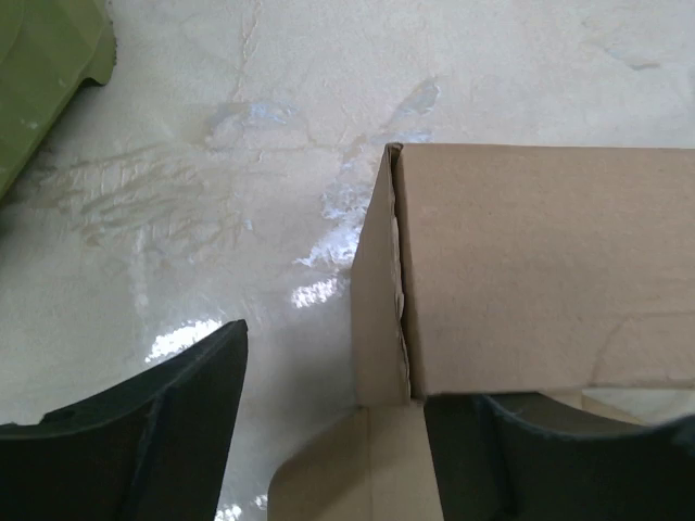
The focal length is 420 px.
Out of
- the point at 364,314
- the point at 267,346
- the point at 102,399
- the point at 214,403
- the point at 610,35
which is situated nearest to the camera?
the point at 102,399

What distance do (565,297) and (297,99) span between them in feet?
0.537

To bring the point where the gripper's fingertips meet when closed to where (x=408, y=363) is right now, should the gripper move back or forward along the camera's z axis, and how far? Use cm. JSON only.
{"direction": "back", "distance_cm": 5.9}

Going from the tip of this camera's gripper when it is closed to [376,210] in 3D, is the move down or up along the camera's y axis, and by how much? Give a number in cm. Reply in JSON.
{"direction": "up", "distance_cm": 3.9}

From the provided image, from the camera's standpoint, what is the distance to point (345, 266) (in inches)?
7.70

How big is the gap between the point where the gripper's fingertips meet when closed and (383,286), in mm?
48

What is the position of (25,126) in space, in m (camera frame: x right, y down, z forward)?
(-0.124, -0.052, 0.158)

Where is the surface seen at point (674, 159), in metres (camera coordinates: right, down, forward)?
(0.081, -0.026, 0.105)

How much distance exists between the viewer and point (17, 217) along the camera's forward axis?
0.185 m

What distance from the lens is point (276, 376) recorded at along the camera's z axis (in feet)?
0.602

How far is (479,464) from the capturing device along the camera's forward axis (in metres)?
0.080

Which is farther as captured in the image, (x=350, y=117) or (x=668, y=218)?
(x=350, y=117)

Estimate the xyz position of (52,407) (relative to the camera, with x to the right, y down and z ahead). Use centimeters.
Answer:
(-12.5, 5.9, 17.3)

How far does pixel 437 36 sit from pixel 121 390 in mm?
221

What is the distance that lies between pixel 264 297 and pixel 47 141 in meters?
0.124

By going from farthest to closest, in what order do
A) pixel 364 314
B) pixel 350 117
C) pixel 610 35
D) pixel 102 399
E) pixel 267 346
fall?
pixel 610 35
pixel 350 117
pixel 267 346
pixel 364 314
pixel 102 399

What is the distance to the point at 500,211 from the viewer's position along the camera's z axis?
9.7 centimetres

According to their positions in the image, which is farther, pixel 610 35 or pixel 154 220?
pixel 610 35

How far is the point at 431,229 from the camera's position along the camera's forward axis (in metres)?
0.094

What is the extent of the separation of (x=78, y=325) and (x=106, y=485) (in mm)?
142

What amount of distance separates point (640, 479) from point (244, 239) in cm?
17.4

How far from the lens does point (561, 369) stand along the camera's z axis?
0.294 feet

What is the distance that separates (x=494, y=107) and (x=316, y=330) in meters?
0.145

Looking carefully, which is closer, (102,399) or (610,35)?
(102,399)

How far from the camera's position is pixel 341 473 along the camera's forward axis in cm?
17.5

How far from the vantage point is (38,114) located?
16.1 cm

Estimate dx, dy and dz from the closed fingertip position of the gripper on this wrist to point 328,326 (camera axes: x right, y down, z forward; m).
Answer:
(-0.003, 0.003, 0.041)
